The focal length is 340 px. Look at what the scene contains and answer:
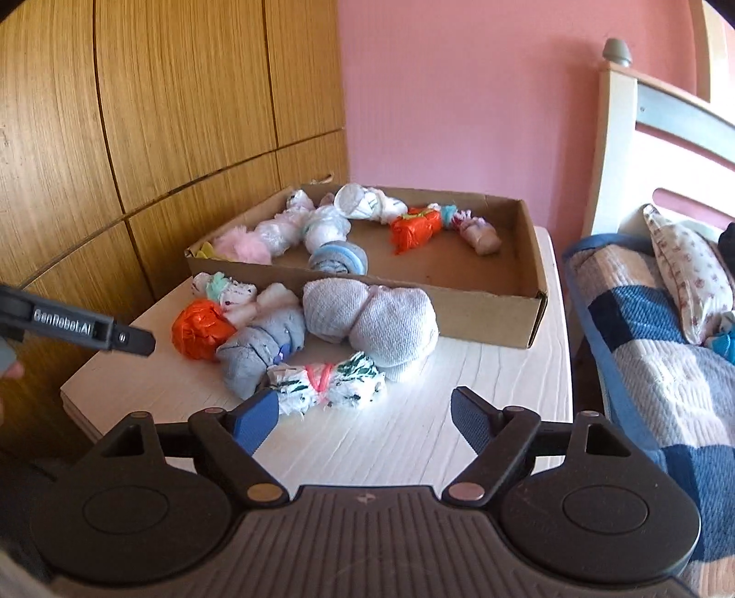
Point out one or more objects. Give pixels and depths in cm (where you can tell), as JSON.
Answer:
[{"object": "pillow", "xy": [689, 272]}, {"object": "checked quilt", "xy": [653, 331], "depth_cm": 40.5}, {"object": "pink wall", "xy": [460, 101], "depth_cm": 66.7}, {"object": "shallow cardboard box", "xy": [487, 313], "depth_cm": 22.1}, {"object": "pale bedside table", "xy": [414, 437], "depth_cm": 18.1}]

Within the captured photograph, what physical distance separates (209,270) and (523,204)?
0.333m

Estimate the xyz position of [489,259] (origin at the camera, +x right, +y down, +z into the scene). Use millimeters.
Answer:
(125, -58, 331)

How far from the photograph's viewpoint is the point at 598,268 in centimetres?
58.1

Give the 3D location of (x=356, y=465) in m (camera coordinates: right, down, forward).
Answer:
(-0.006, 0.079, 0.168)

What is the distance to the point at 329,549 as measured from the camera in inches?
1.69

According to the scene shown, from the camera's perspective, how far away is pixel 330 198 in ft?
1.357

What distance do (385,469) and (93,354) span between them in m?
0.356

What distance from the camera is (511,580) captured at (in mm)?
35

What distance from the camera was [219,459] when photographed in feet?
0.215

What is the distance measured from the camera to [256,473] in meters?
0.062

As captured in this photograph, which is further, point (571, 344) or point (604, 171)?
point (571, 344)

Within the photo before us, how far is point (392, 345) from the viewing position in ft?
0.647

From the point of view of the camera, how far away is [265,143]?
20.41 inches

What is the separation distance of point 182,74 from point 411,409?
18.51 inches

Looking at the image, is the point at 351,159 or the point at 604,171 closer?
the point at 604,171

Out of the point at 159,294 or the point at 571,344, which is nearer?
the point at 159,294

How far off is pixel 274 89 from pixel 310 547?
0.642 metres
